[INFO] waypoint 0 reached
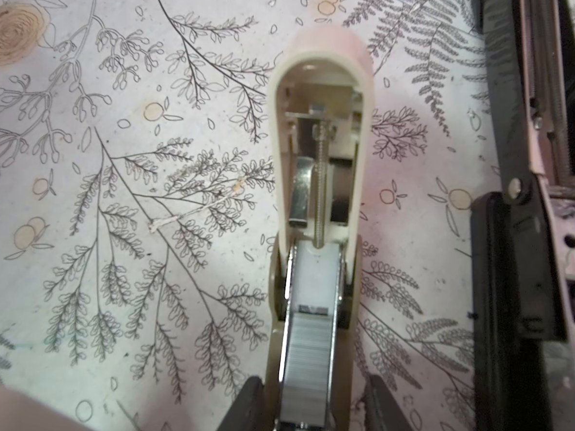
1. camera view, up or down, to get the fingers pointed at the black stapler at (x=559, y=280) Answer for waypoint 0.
The gripper should go up.
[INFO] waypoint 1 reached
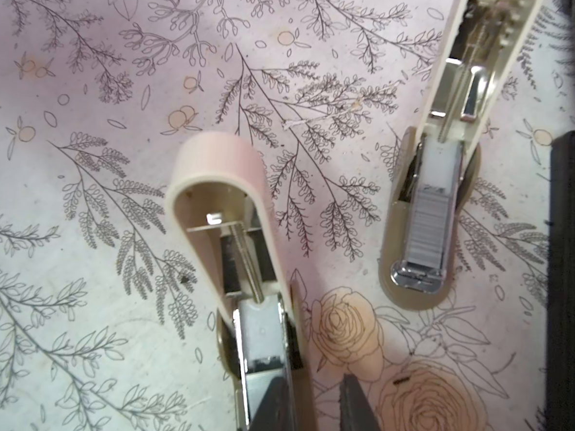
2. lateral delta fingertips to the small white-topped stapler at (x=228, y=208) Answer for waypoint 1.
Something like 1.9 centimeters to the left.
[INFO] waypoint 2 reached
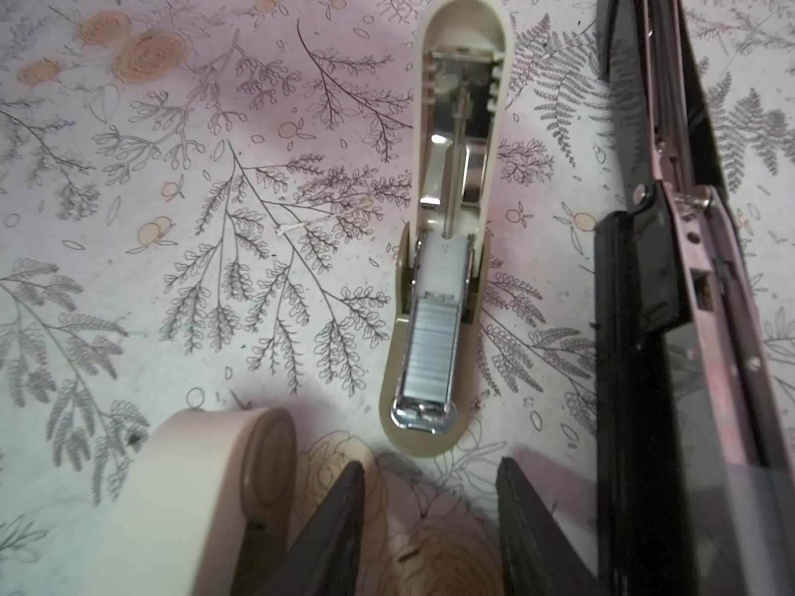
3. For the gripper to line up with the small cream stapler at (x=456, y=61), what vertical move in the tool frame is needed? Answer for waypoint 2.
Jog 9.7 centimeters up.
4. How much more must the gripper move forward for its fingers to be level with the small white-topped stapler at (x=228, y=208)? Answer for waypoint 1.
Looks like 0.8 centimeters.
